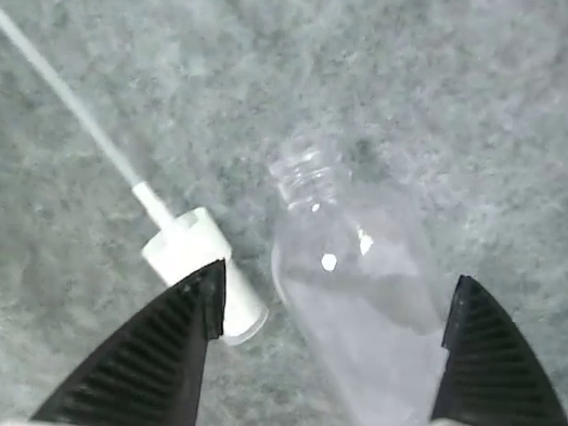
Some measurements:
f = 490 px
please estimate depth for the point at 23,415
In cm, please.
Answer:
Depth: 22.4 centimeters.
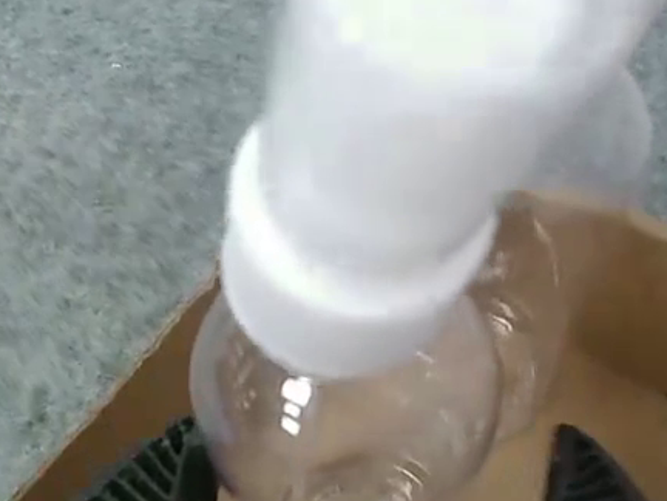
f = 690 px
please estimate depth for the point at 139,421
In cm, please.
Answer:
Depth: 17.3 centimeters.
